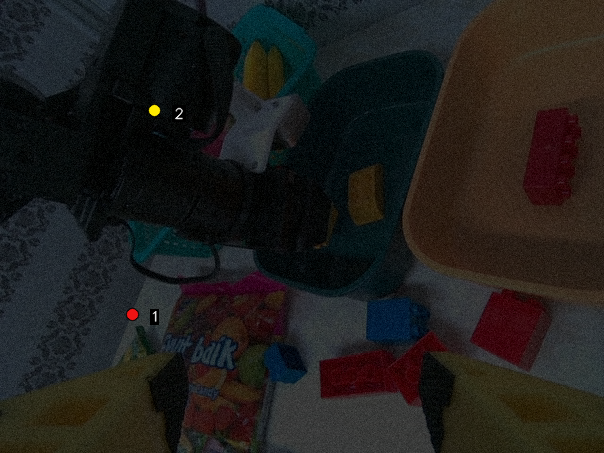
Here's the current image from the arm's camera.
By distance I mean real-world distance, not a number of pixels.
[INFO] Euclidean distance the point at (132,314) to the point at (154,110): 54.6 cm
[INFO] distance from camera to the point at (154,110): 20.1 cm
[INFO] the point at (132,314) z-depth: 65.2 cm
